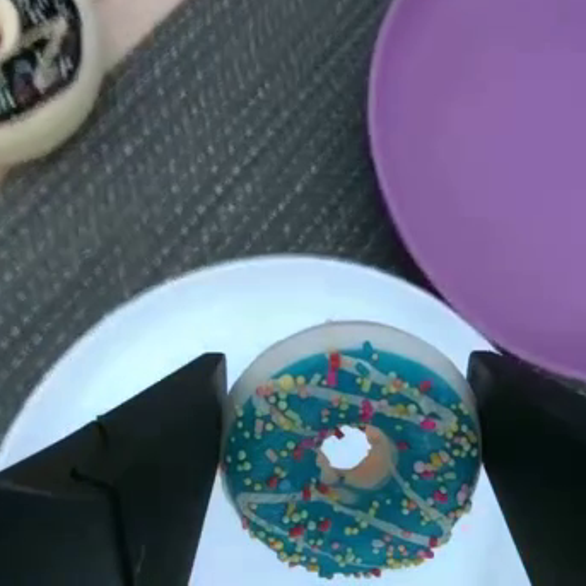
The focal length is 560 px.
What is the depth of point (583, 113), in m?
0.241
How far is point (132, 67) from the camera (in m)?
0.214
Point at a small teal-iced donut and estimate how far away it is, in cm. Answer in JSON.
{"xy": [359, 520], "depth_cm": 9.4}
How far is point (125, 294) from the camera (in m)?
0.201
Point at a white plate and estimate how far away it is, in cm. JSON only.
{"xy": [241, 303], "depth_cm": 19.3}
